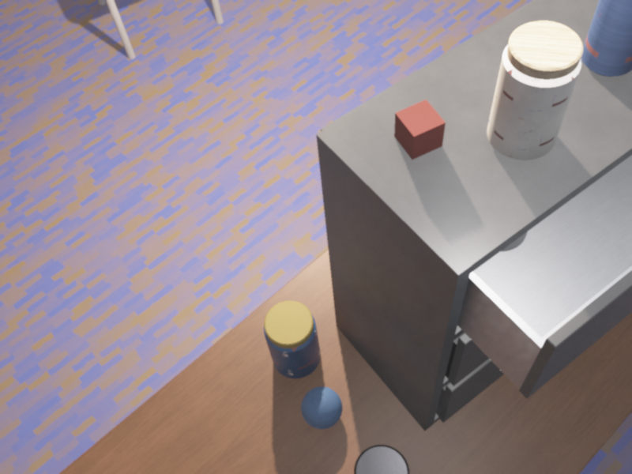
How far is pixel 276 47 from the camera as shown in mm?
2641

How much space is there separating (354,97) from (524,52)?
1.867 meters

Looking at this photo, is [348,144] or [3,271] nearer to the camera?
[348,144]

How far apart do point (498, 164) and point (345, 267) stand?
0.302 meters

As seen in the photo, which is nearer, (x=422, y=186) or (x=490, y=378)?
(x=422, y=186)

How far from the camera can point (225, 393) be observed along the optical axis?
1.153 metres

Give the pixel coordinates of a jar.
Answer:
[534,89]

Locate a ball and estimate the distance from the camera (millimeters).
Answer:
(321,408), 1061 millimeters

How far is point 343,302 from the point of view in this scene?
3.533 ft

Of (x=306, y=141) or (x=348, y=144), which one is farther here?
(x=306, y=141)

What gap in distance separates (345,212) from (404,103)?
0.486 ft

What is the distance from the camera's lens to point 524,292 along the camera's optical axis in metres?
0.828

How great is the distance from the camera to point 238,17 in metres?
2.752

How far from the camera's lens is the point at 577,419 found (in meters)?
1.088

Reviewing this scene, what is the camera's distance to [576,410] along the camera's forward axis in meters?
1.096

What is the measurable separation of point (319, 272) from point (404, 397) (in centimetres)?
29.5

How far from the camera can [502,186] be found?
0.719m

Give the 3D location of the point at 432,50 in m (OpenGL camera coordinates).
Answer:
(0.441, 0.703, -2.572)

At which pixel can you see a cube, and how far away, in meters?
(419,129), 0.718 meters

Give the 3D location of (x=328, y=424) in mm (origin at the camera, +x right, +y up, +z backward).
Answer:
(19, -295, -1069)
